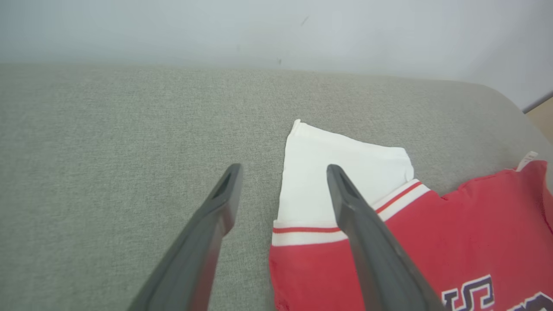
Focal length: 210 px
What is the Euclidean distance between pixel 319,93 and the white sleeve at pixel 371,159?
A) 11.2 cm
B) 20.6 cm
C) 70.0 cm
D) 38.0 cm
A) 11.2 cm
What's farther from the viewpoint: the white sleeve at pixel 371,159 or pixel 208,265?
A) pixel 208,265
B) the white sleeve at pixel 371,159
B) the white sleeve at pixel 371,159
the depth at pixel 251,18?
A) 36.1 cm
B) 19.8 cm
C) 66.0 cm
A) 36.1 cm
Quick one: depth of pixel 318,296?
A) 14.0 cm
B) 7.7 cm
A) 14.0 cm
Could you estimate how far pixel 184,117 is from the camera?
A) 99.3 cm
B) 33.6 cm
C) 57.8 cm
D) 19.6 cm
D) 19.6 cm
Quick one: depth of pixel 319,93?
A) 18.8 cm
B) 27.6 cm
B) 27.6 cm
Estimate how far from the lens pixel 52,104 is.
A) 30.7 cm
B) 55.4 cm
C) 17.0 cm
C) 17.0 cm
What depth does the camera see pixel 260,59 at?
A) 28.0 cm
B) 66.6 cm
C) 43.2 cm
C) 43.2 cm
